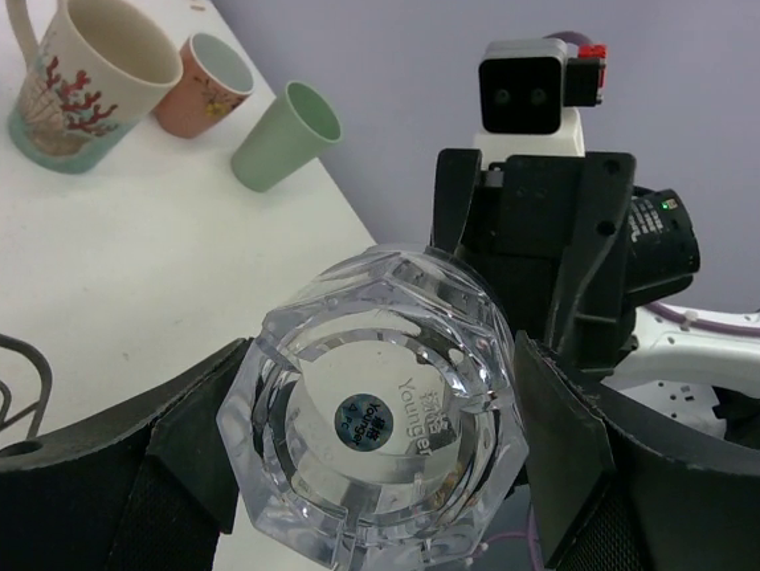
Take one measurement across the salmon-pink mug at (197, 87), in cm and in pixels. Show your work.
Real span ≈ 11.8 cm
Edges: (160, 125), (234, 51)
Span in pixels = √((234 − 160)² + (125 − 51)²) = 105 px
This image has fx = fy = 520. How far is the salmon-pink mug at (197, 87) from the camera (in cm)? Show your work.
Depth = focal length × real span ÷ span in pixels = 520 × 11.8 ÷ 105 = 58.4 cm
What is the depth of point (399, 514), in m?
0.122
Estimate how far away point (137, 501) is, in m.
0.081
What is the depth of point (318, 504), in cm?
12.2
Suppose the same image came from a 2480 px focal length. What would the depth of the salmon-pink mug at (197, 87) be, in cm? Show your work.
Depth = focal length × real span ÷ span in pixels = 2480 × 11.8 ÷ 105 = 278.7 cm
